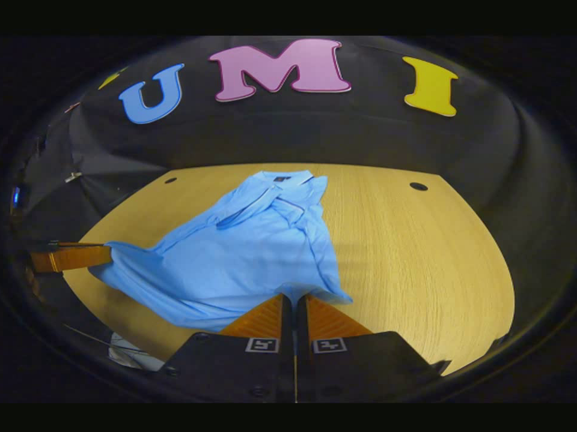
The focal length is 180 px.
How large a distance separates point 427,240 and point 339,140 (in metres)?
0.433

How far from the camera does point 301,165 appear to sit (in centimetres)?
62.4

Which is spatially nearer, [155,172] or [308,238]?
[308,238]

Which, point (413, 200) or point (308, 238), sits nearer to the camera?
point (308, 238)

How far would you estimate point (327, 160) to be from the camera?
0.616m

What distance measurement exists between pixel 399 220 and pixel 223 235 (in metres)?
0.362

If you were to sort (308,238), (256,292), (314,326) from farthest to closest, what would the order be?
(308,238) → (256,292) → (314,326)

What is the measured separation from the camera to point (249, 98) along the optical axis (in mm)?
428

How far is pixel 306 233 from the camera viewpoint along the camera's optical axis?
1.038ft

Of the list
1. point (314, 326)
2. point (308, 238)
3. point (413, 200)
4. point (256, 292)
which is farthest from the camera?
point (413, 200)

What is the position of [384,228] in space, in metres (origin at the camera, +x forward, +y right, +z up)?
(0.322, 0.190, -0.025)

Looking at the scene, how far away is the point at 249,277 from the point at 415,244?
0.996 ft

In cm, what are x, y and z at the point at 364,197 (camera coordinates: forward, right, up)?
(42.5, 18.9, 5.7)

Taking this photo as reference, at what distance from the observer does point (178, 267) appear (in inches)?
9.76

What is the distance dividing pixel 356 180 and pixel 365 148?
0.505 feet

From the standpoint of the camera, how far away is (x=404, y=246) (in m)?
0.278

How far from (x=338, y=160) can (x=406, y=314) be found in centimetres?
57.5

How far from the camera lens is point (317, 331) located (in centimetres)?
8.1

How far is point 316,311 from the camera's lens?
108 mm

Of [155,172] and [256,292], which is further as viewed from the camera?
[155,172]

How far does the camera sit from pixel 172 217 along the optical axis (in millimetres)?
403

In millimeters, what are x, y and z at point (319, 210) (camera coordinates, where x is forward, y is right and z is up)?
(375, 64, 14)

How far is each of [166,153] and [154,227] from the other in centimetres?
49.3
